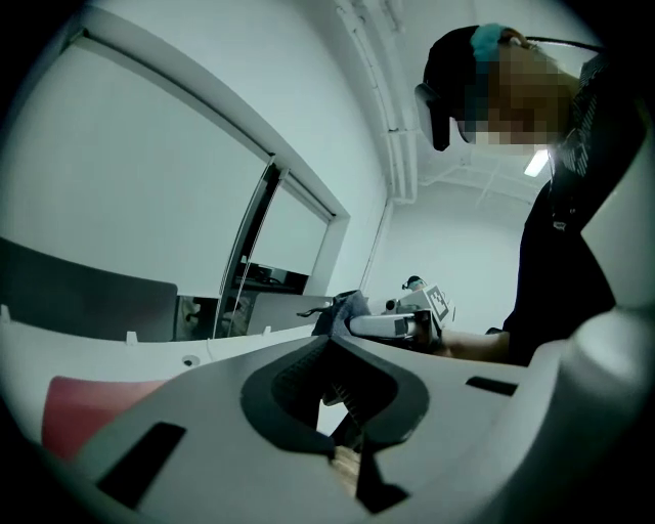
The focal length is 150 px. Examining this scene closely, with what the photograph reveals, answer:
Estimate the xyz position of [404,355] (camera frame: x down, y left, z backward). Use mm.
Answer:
(50, -42, -70)

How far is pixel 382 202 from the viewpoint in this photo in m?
2.184

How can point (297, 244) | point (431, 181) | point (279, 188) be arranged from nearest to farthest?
point (279, 188) < point (297, 244) < point (431, 181)

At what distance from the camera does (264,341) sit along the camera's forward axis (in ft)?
2.349

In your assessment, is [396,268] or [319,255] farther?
[396,268]

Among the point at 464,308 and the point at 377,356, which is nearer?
the point at 377,356

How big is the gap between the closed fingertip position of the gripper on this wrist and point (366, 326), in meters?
0.083

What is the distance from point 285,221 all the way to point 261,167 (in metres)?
0.389

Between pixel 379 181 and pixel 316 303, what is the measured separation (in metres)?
1.770

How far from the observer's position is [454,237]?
1.981 meters

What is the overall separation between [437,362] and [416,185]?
2.502 metres

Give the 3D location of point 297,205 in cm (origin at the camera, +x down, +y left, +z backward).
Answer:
(-41.5, 21.4, -108.7)

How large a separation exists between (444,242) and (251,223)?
256.7 centimetres

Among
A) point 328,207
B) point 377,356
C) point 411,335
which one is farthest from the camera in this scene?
point 328,207

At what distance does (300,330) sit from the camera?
99.9 centimetres

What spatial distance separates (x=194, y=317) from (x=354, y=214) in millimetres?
1522

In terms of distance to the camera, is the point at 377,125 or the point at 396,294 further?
the point at 396,294

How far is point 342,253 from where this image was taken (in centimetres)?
145.5

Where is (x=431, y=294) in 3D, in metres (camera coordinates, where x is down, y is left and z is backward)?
(0.053, -0.171, -0.222)

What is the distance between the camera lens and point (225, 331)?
0.836 metres

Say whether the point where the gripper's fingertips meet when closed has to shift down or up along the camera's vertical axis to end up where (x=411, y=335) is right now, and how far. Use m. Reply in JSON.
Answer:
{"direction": "down", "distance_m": 0.051}

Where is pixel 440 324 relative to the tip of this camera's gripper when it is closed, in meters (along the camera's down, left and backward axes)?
(0.045, -0.169, -0.089)

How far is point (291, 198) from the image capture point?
1022 mm

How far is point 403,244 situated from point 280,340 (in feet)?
7.394

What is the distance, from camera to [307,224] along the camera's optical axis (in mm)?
1239

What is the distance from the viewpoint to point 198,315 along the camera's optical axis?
0.731 meters

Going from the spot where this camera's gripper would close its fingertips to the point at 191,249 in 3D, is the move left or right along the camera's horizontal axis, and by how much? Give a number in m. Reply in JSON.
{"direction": "left", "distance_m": 0.607}
